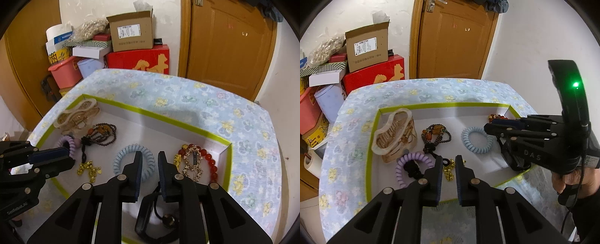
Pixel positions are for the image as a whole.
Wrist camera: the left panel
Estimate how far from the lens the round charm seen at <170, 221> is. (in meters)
roughly 0.088 meters
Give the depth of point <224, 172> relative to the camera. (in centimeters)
roughly 10.9 centimeters
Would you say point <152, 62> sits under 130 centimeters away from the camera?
yes
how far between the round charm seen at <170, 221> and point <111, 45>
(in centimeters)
roughly 80.3 centimeters
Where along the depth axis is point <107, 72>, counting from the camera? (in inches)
roughly 13.2 inches
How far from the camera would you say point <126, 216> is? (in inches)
roughly 4.0 inches
